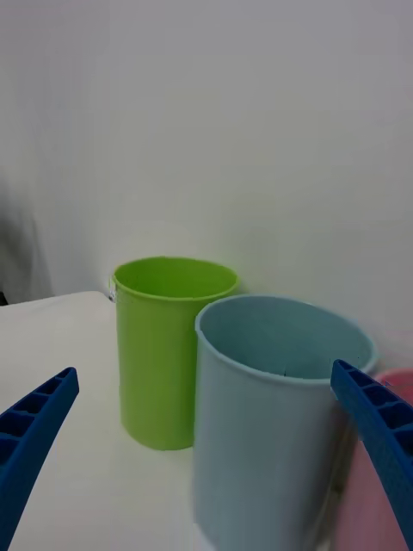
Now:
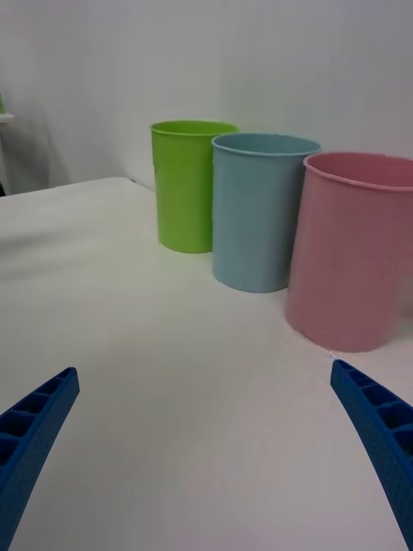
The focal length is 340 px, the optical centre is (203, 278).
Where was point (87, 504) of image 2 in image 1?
out of view
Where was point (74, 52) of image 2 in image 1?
[62, 154]
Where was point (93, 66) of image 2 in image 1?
[78, 170]
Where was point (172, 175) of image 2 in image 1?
[141, 346]
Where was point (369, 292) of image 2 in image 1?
out of view
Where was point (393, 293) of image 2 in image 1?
out of view
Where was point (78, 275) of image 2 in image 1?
out of view
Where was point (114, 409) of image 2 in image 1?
out of view
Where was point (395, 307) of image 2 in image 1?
out of view
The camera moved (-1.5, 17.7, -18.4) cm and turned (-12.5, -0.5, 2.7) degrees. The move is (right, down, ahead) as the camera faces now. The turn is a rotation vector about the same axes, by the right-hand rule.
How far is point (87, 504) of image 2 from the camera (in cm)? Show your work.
In image 1: out of view, so can't triangulate
Depth ≈ 28.2 cm
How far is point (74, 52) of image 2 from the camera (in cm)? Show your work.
In image 1: (62, 154)
Lens distortion: too large to triangulate
Depth ≈ 108.9 cm
